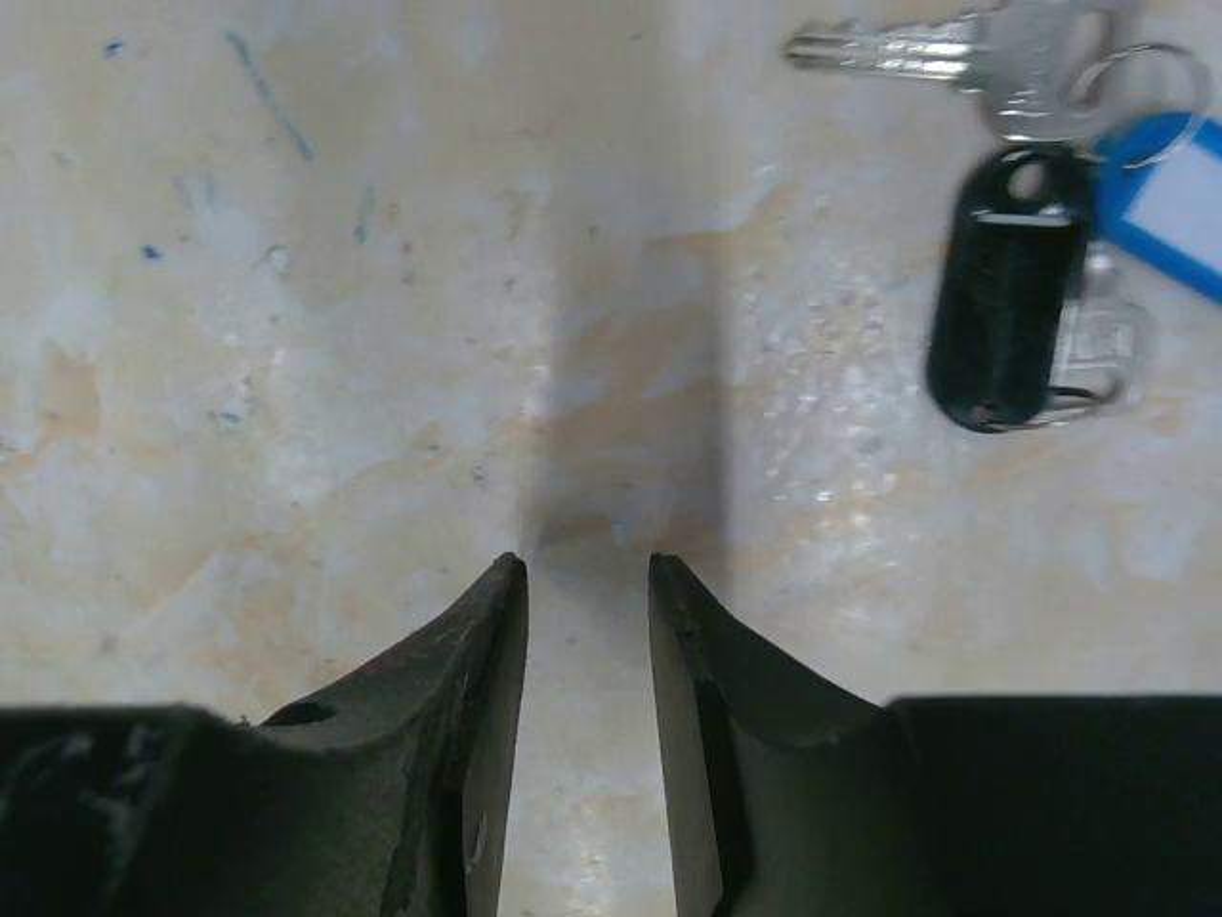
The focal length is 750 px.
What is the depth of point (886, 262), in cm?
13.2
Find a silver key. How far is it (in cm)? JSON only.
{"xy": [1007, 52], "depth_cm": 12.0}
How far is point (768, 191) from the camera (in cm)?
13.0
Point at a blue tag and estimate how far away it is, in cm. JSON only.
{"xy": [1159, 211], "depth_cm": 12.0}
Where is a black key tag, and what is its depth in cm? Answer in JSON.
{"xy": [1024, 224], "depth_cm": 12.6}
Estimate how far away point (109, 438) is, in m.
0.157
